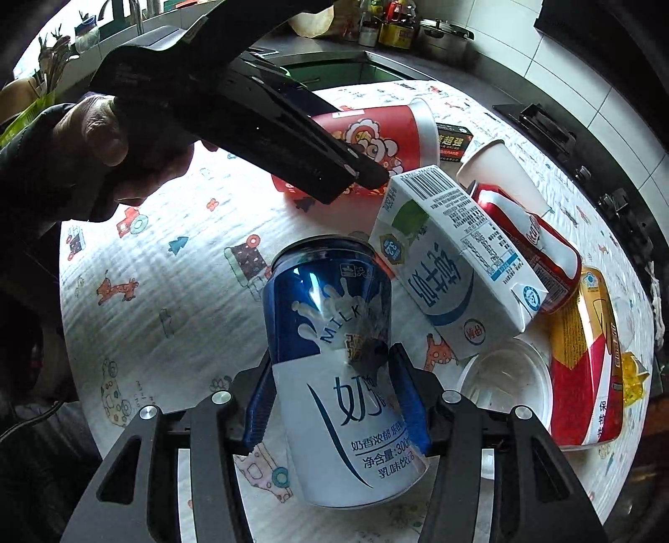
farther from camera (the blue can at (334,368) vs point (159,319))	Point (159,319)
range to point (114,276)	15 cm
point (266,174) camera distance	21 cm
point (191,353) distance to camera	14 cm
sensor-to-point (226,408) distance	7 cm
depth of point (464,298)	12 cm
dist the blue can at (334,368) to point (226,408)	4 cm
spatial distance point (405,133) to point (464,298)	11 cm
